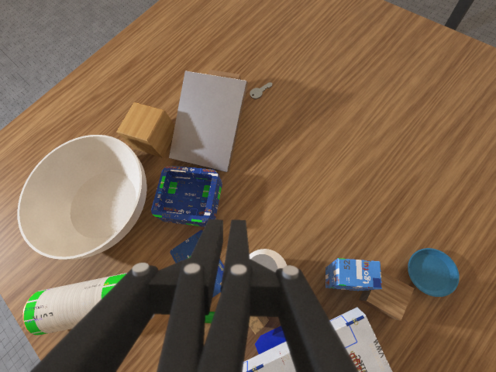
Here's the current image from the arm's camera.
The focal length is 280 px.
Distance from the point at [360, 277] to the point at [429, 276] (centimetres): 14 centimeters
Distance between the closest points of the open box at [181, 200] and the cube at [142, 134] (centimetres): 4 centimeters
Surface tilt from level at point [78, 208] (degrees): 0 deg
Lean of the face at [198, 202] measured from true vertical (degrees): 90 deg
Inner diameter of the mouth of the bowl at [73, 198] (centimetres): 17 centimeters
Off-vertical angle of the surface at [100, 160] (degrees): 45 deg
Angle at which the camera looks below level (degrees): 68 deg
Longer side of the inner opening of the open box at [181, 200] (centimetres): 7 centimeters
